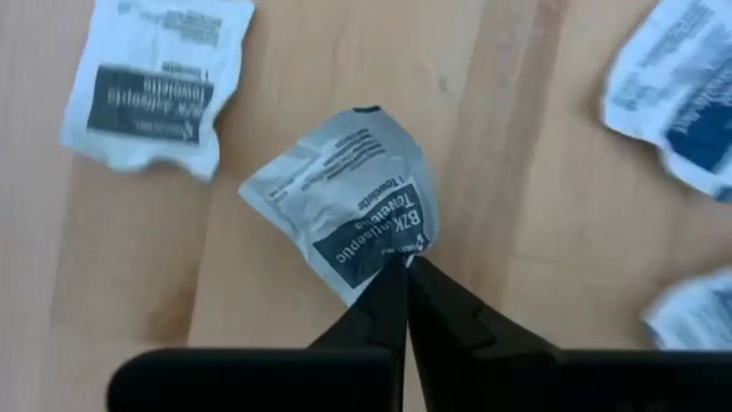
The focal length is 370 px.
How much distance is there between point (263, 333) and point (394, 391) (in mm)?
88

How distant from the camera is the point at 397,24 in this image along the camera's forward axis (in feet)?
0.353

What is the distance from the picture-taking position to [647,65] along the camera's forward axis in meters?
0.104

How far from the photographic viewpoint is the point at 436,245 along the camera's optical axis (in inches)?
4.33

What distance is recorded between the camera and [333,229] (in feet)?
0.351

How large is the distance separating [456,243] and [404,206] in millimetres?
20

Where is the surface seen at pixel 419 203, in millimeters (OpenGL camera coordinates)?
(15, 2, -106)

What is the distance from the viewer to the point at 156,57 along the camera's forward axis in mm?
109

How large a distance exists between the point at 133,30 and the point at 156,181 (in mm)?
46

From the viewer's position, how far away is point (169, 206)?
0.114 metres

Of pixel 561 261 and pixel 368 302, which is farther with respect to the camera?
pixel 561 261

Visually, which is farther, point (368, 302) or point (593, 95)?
point (593, 95)

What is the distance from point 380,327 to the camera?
6.4cm

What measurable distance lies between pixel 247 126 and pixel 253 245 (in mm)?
36

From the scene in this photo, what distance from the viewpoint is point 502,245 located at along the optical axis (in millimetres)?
109

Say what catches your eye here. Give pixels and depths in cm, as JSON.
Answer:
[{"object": "towelette packet", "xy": [342, 205], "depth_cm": 10.6}]

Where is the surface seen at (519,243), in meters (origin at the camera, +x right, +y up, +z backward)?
(0.045, -0.010, -0.109)

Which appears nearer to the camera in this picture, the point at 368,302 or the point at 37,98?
the point at 368,302
